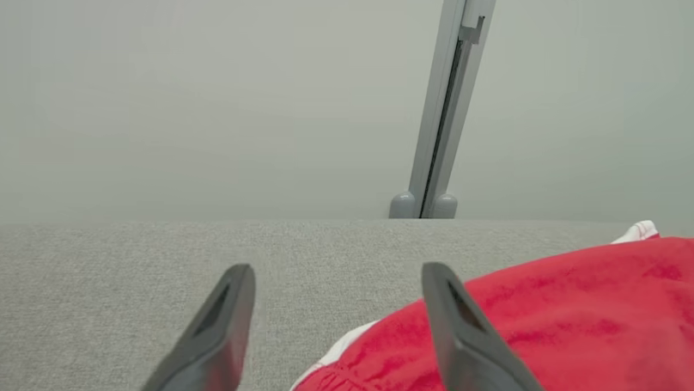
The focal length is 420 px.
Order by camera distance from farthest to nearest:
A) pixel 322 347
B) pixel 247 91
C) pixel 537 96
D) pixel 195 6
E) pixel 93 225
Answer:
pixel 537 96 → pixel 247 91 → pixel 195 6 → pixel 93 225 → pixel 322 347

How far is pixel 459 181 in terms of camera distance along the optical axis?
0.708 metres

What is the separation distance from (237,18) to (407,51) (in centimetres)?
22.8

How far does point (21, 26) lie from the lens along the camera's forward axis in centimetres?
52.8

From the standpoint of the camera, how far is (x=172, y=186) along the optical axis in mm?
644

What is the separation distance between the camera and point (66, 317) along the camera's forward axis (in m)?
0.220

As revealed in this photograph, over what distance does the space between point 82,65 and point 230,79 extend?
0.186 metres

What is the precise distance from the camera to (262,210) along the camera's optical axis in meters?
0.682

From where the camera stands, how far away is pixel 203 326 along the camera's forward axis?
0.269 ft

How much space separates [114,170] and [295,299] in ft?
1.623

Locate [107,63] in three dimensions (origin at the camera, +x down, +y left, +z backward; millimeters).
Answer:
(-169, 306, -561)

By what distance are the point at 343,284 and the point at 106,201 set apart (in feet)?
1.710

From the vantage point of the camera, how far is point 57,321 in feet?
0.711

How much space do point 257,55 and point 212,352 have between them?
0.559m

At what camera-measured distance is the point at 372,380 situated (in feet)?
0.491

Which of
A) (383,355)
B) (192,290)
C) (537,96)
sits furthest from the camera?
(537,96)

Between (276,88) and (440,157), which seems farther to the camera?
(440,157)

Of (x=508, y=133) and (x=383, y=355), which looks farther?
(x=508, y=133)

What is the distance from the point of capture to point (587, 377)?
176 millimetres

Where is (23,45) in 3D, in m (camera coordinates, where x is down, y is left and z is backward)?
(-0.186, 0.401, -0.538)

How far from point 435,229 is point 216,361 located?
294mm

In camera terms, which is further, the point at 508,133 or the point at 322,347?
the point at 508,133

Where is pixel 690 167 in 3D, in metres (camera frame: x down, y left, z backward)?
(-0.052, -0.615, -0.748)
